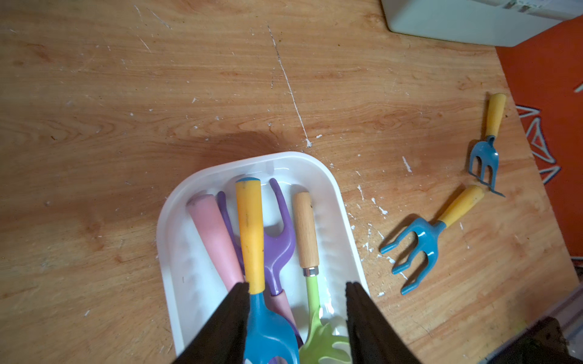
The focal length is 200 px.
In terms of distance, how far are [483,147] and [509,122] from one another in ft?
0.486

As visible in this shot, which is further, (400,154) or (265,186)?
(400,154)

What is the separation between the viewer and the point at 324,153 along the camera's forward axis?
0.948 feet

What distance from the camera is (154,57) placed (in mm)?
240

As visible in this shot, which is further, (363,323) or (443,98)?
(443,98)

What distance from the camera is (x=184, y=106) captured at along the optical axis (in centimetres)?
24.0

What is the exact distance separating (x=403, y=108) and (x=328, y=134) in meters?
0.163

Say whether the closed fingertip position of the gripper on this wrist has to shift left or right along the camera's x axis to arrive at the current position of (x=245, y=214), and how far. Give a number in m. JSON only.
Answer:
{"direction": "left", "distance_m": 0.047}

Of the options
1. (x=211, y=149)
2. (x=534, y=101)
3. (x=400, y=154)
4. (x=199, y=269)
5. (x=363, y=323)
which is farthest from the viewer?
(x=534, y=101)

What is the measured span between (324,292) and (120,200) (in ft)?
0.791

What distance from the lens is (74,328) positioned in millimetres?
177

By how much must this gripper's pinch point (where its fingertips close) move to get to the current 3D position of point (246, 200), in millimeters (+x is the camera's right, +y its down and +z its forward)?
(-47, -28, 101)

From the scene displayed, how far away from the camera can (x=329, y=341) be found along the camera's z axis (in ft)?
0.722

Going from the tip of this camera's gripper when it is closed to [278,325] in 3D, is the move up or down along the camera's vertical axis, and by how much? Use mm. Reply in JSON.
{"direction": "down", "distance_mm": 78}

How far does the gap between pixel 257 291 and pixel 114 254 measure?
14.1cm

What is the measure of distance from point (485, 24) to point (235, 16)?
1.511 ft

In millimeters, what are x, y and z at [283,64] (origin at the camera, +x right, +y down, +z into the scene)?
(-17, -151, 295)

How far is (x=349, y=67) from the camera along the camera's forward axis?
1.098 ft

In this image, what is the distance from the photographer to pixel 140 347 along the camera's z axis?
7.39 inches

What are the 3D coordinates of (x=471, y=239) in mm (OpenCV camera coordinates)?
(303, 102, 350)

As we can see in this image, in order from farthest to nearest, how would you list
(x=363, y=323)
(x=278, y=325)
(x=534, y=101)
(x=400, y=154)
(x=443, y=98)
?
1. (x=534, y=101)
2. (x=443, y=98)
3. (x=400, y=154)
4. (x=278, y=325)
5. (x=363, y=323)

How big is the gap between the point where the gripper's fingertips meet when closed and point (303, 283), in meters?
0.163

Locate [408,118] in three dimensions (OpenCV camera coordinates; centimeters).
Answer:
(19.7, -9.4, 35.6)

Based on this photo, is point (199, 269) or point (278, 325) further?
point (199, 269)

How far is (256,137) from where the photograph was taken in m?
0.261

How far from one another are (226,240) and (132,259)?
0.308 feet

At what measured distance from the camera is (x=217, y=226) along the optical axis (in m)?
0.193
